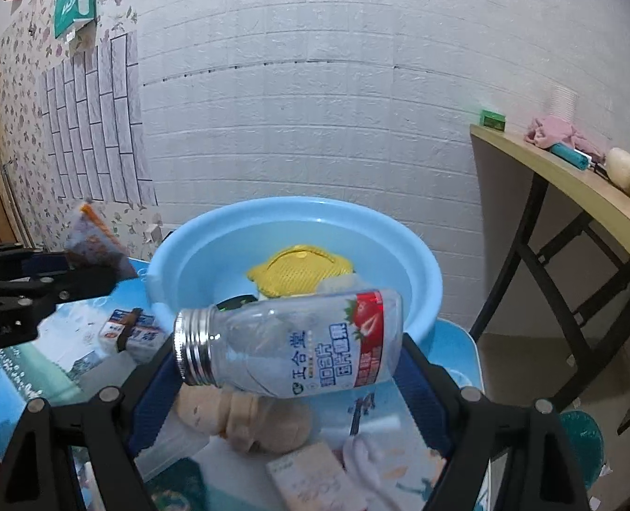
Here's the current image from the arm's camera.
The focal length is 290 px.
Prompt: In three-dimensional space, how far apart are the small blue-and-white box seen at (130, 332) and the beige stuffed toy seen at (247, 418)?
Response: 15.3 cm.

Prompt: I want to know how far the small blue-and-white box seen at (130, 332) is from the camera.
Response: 23.0 cm.

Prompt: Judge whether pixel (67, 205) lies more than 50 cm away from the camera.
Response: Yes.

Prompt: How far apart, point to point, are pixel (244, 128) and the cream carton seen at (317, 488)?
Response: 72.6 cm.

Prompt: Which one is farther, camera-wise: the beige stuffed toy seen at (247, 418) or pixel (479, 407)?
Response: The beige stuffed toy seen at (247, 418).

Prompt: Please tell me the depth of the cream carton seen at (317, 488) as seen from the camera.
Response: 14.0 cm.

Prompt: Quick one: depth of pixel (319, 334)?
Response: 9.4 cm.

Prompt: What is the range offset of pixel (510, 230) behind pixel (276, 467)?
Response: 51.6 cm.

